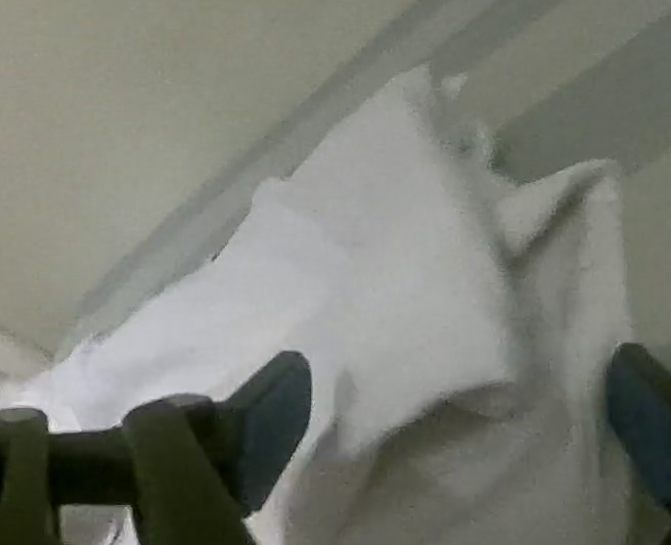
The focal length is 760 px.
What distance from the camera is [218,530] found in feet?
0.23

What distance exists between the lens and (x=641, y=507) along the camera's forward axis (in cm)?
11.2

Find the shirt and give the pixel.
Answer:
(394, 266)

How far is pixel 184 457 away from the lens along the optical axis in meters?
0.08

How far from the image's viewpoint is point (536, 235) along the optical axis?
0.537 feet

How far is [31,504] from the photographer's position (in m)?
0.07
